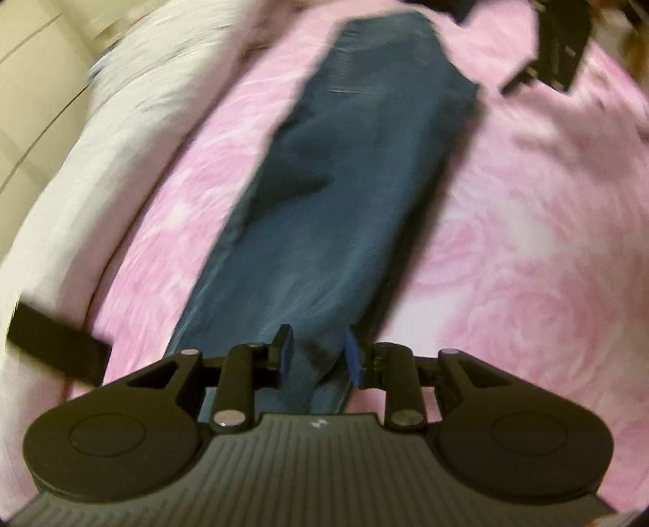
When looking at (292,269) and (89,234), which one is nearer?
(292,269)

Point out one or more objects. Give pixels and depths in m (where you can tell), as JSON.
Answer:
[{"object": "white fluffy blanket", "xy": [101, 134]}, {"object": "pink rose-patterned bedspread", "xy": [527, 251], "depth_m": 0.186}, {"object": "black strap", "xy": [56, 345]}]

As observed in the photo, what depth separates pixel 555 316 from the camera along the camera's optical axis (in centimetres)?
15.7

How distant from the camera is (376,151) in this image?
28.2cm

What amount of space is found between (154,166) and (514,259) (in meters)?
0.490

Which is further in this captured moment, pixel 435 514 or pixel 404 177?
pixel 404 177

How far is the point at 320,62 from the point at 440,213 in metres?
0.395

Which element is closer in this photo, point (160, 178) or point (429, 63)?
point (429, 63)

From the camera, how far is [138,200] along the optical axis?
387mm

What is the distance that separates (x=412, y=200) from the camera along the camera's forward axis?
0.787 ft

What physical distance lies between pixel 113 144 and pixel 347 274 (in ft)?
1.422

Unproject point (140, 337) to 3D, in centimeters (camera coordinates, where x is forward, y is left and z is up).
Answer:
(28.1, 20.3, -7.0)

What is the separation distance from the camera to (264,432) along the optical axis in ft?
0.194

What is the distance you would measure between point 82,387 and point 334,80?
543 millimetres

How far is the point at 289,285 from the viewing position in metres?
0.240

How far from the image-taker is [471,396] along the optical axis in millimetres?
67

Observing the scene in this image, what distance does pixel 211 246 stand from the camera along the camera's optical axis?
1.000 feet

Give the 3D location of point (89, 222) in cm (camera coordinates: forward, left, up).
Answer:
(31.7, 32.2, 6.8)
